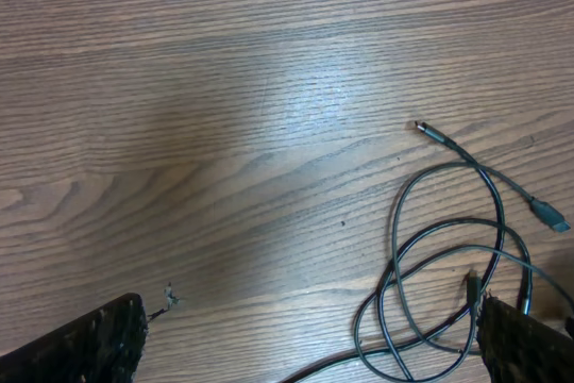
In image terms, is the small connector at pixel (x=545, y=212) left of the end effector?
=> nope
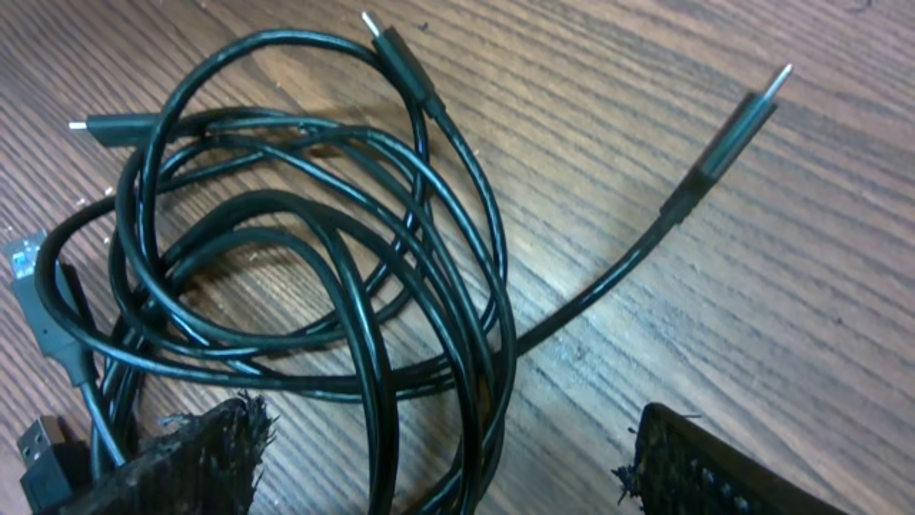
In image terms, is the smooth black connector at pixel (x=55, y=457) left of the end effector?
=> yep
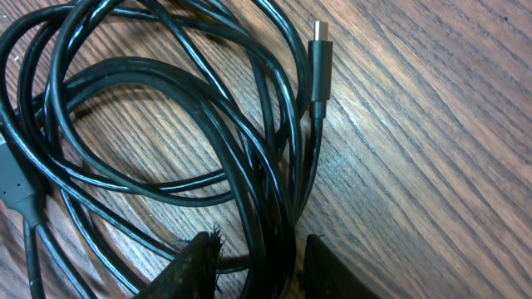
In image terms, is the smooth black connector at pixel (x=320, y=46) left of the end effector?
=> nope
